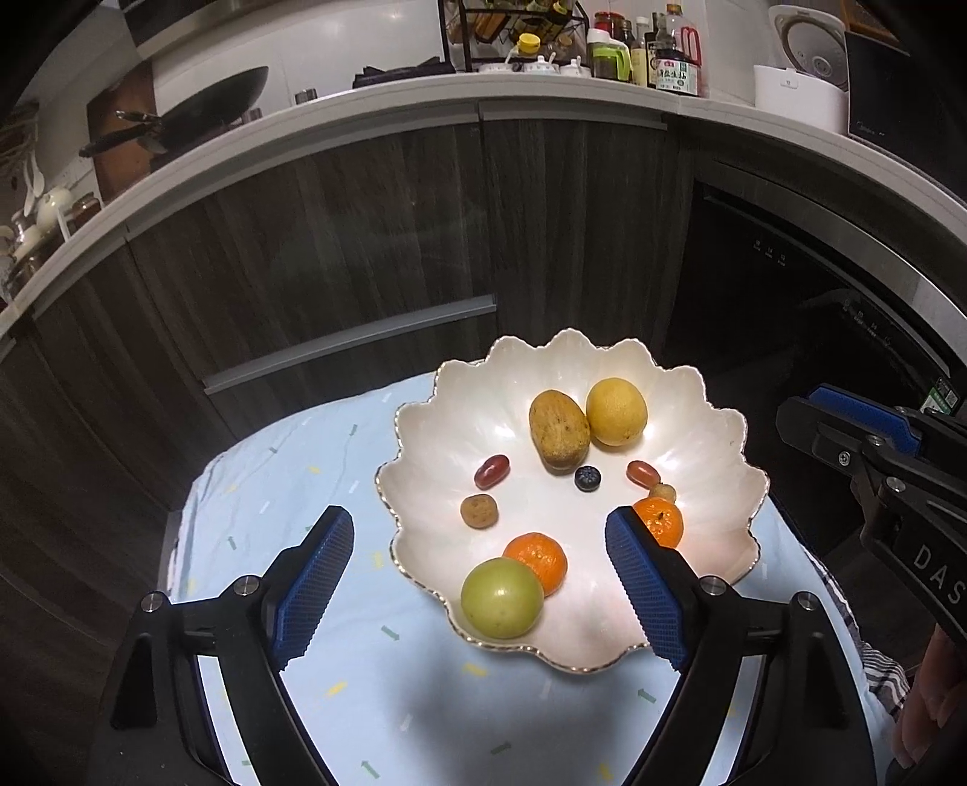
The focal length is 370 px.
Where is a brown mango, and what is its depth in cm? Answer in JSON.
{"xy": [559, 438], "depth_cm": 29.4}
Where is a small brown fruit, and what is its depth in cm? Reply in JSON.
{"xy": [480, 510], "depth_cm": 26.6}
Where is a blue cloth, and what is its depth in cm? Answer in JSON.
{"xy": [289, 483], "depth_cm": 32.4}
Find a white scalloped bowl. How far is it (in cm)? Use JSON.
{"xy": [714, 459], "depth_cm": 26.0}
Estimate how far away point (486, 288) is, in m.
0.624
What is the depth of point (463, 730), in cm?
17.6
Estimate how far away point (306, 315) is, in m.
0.554
